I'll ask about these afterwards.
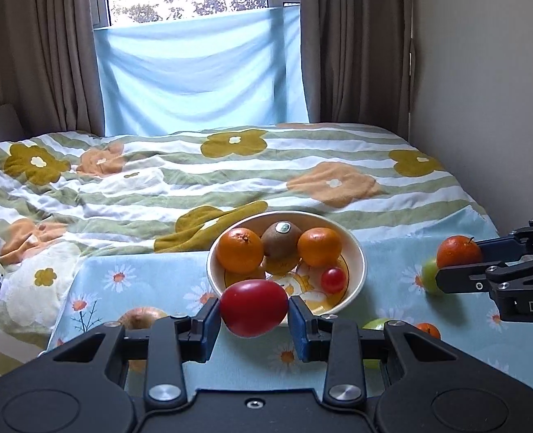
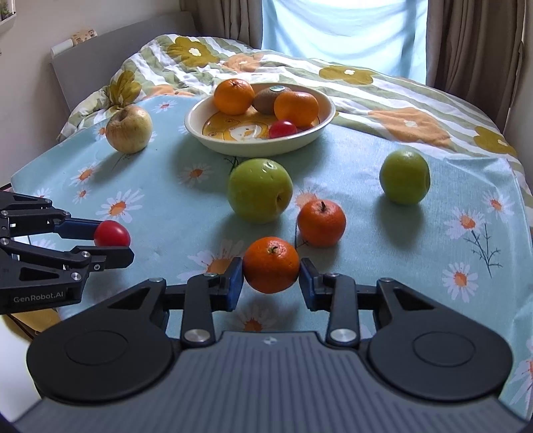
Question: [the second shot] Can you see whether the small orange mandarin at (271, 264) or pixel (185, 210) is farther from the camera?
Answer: Pixel (185, 210)

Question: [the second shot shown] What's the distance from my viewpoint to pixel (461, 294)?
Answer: 15 cm

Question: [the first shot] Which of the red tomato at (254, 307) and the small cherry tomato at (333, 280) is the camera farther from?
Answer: The small cherry tomato

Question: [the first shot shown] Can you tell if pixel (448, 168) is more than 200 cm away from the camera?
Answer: No

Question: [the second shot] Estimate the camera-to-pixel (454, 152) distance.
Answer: 57 cm

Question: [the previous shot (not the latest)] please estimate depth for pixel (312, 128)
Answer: 128 cm

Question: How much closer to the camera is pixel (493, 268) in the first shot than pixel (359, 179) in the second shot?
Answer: 11 cm

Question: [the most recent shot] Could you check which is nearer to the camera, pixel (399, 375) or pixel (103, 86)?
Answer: Pixel (399, 375)

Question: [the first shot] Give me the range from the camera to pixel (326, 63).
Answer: 138 cm

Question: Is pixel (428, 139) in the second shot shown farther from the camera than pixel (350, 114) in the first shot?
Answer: No

